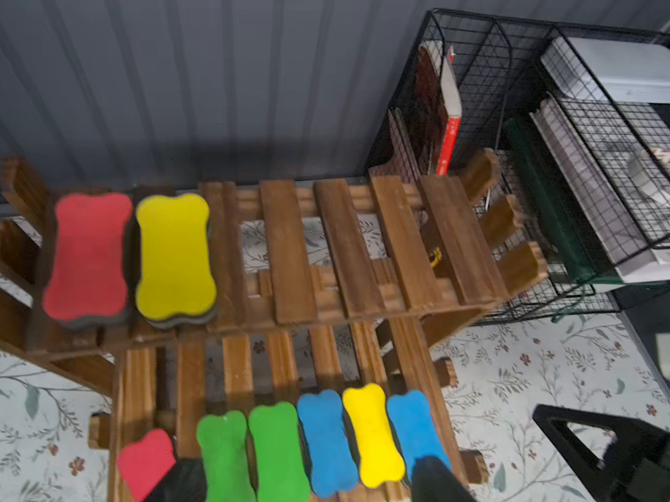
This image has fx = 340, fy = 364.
Along the approach vector, what's the offset from the TCP to the red eraser located at <87, 286>? (in cm)
Answer: about 8.9 centimeters
Work out how far the gripper fingertips are from the blue eraser located at <318, 407>. (in cm)
Answer: about 19.2 centimeters
Verify: TCP axis passes within 5 centimeters of the red eraser located at <87, 286>.
Answer: nope
Q: lateral offset of the yellow eraser located at <383, 466> from the end effector's fingertips. (in cm)
Answer: right by 6.3 centimeters
Can you tell how far the yellow eraser located at <383, 466> is from the camera? (in cm)
Answer: about 26.9 centimeters
